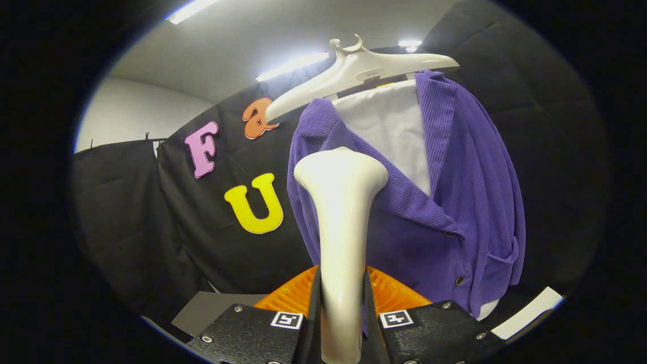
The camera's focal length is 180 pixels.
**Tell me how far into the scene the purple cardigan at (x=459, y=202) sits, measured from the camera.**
Around 19.1 centimeters.

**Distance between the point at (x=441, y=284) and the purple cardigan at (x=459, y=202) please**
Best guess: 14.7 centimeters.

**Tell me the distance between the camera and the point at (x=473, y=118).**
It's about 17.3 centimeters away.

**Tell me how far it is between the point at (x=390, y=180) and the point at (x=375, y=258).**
Approximately 12.3 centimeters.

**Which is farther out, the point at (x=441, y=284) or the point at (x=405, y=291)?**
The point at (x=441, y=284) sits farther back.

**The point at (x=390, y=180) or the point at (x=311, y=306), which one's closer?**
That's the point at (x=311, y=306).

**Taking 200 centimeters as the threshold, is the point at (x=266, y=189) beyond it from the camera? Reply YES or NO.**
NO.

